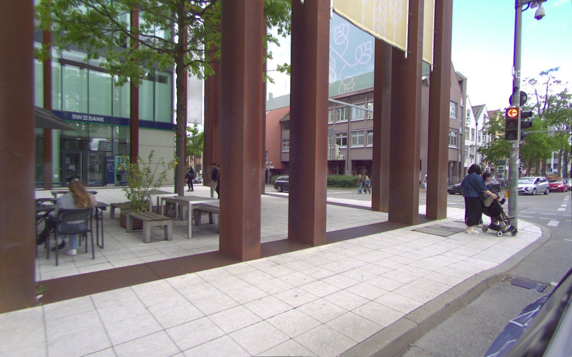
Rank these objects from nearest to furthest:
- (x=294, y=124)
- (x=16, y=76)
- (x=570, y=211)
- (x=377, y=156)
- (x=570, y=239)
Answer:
(x=16, y=76)
(x=294, y=124)
(x=570, y=239)
(x=377, y=156)
(x=570, y=211)

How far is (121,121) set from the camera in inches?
787

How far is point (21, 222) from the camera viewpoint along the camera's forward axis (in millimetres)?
2885

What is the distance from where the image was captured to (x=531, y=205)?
1502 centimetres

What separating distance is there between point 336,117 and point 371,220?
35678 mm

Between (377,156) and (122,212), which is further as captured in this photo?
(377,156)

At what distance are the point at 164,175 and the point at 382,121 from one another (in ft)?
25.0

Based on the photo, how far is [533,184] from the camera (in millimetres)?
26457

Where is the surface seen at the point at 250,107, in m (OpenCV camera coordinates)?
(-0.48, -1.02, 4.59)

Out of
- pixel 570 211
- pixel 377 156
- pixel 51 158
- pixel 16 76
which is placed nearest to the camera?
pixel 16 76

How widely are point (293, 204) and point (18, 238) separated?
553 cm

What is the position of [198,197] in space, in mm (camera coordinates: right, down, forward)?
(-1949, 503, 6911)

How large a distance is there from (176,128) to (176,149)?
28.0 inches

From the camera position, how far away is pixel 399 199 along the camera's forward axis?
8556 mm

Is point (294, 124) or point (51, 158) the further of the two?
point (51, 158)

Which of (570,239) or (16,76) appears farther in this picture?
(570,239)

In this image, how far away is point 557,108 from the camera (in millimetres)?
40288

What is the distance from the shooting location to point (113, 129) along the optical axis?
20.6m

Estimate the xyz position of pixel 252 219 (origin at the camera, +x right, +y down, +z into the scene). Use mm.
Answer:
(-890, 1262, 8792)

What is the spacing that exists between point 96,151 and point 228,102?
18.3 meters

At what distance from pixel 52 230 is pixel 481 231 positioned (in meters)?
8.83

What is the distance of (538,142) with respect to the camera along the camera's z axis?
33738 mm

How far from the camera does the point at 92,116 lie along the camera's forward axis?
18920mm
